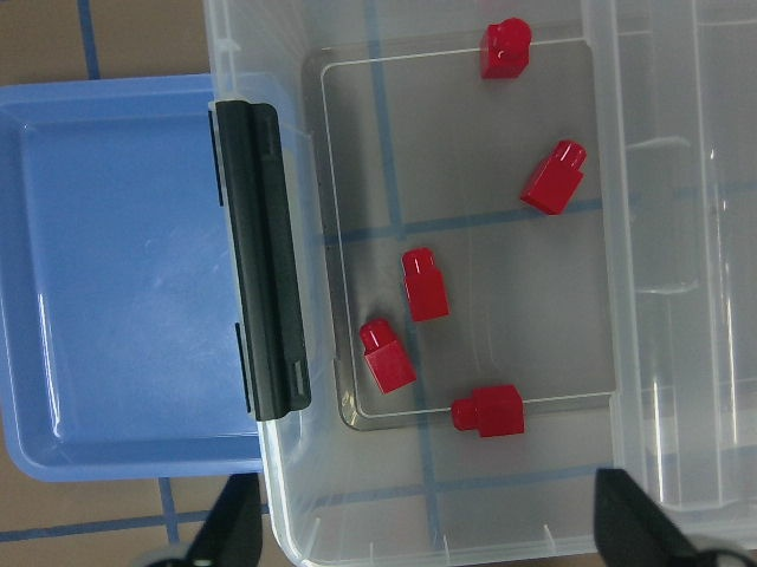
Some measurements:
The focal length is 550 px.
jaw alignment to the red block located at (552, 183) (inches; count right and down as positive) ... [+4.7, -4.2]
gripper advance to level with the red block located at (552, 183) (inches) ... 11.1
